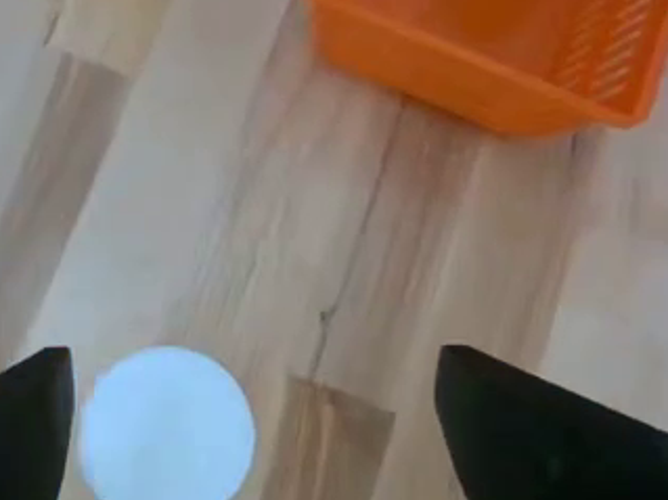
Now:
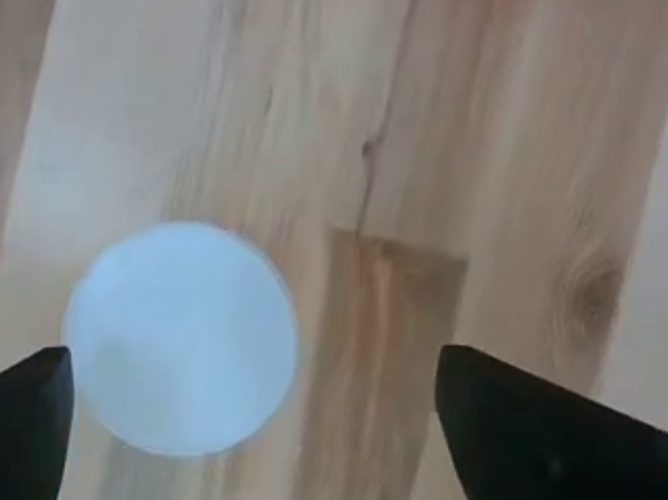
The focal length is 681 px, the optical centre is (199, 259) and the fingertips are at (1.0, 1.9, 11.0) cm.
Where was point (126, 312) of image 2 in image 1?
[126, 408]
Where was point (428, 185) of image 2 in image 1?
[368, 350]
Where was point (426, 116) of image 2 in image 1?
[371, 296]
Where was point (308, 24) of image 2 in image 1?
[289, 214]
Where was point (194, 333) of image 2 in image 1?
[177, 429]
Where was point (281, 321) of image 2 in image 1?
[242, 429]
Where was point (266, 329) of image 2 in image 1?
[230, 432]
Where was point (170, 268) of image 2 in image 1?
[166, 379]
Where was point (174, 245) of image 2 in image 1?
[168, 363]
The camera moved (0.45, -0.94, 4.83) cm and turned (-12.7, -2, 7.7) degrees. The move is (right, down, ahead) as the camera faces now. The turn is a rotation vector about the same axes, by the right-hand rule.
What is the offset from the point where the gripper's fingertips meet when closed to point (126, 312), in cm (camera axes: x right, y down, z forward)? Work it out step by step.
In image 1: (126, 408)
Lens distortion: small
Corrected for the turn = (126, 408) rotated by (12.7, 2, -7.7) degrees = (162, 262)
Parallax in y = 262 - 312 = -50 px
Pixels from centre = 262 - 259 = 3 px
Depth = (focal length × move down - pixels from centre × move ahead) / parallax = (681 × (-0.94) - 3 × 4.83) / (-50) = (-640.14 - 14.49) / (-50) = -654.63 / (-50) = 13.1 cm
Right of the camera = (x - centre x) × depth / focal length = (126 - 199) × 13.1 / 681 = -1.4 cm
Down from the camera = (y - centre y) × depth / focal length = (312 - 259) × 13.1 / 681 = 1.0 cm
From the fingertips = (right, down, depth) - fingertips = (-1.4, 1.0, 13.1) - (1.0, 1.9, 11.0) = (-2.4, -0.9, 2.1) cm
Between the fingers? no
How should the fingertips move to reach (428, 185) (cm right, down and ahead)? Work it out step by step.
In image 1: (368, 350)
Lens distortion: small
Corrected for the turn = (368, 350) rotated by (12.7, 2, -7.7) degrees = (394, 174)
Parallax in x = 394 - 428 = -34 px
Pixels from centre = 394 - 199 = 195 px
Depth = (focal length × move right - pixels from centre × move ahead) / parallax = (681 × 0.45 - 195 × 4.83) / (-34) = (306.45 - 941.85) / (-34) = -635.4 / (-34) = 18.7 cm
Right of the camera = (x - centre x) × depth / focal length = (428 - 199) × 18.7 / 681 = 6.3 cm
Down from the camera = (y - centre y) × depth / focal length = (185 - 259) × 18.7 / 681 = -2.0 cm
From the fingertips = (right, down, depth) - fingertips = (6.3, -2.0, 18.7) - (1.0, 1.9, 11.0) = (5.3, -3.9, 7.7) cm
Between the fingers? no
